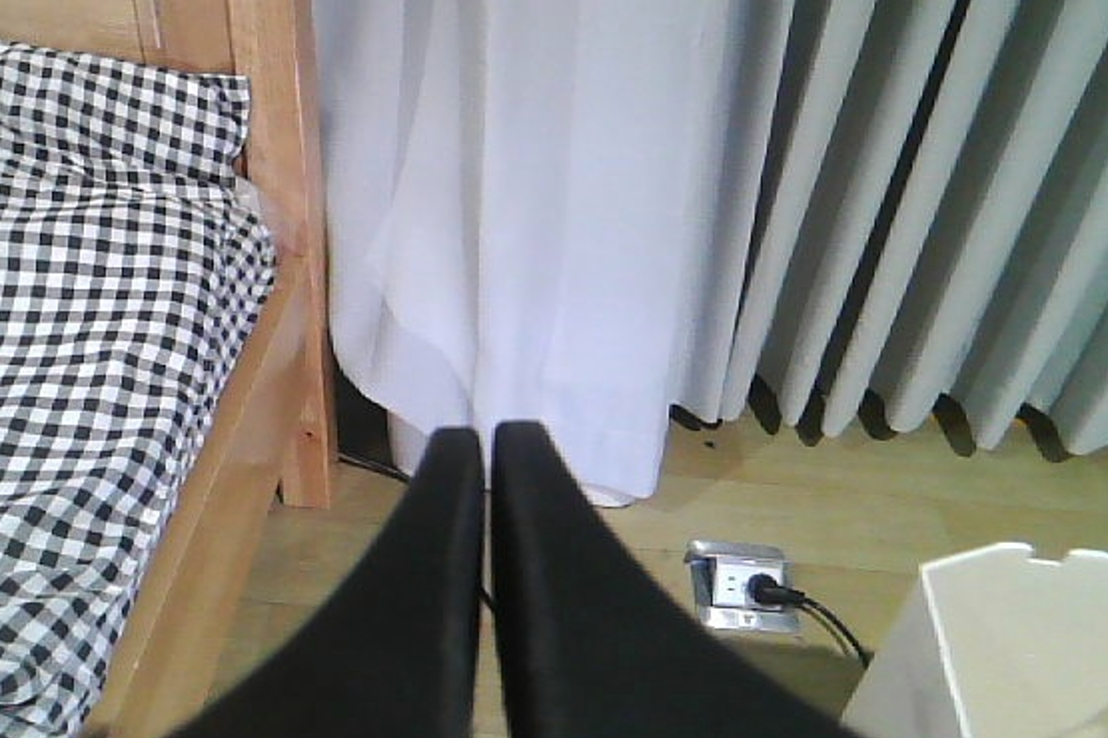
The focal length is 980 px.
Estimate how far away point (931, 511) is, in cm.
132.6
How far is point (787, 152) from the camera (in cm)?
115.0
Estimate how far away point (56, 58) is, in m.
0.91
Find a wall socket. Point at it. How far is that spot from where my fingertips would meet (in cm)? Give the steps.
Where the fingertips would meet: at (487, 490), depth ≈ 12.0 cm
Wall socket: at (721, 567), depth ≈ 119.6 cm
Forward = object depth − fingertip depth = 119.6 − 12.0 = 107.6 cm
Right of the fingertips ≈ 28.5 cm
Down from the fingertips ≈ 36.0 cm
Distance = √(forward² + right² + down²) = √(107.6² + 28.5² + 36.0²) = 117.0 cm
